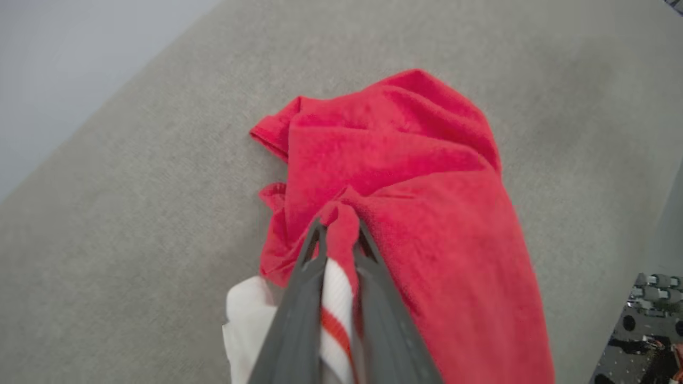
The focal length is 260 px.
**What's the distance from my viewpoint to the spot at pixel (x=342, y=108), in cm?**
17.3 cm.

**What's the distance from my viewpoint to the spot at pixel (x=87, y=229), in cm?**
19.7 cm.

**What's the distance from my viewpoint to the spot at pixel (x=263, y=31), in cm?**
24.9 cm.

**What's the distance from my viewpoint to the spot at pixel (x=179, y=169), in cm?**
20.8 cm.

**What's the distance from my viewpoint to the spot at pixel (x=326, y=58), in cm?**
23.6 cm.

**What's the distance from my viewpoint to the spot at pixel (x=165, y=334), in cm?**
17.6 cm.

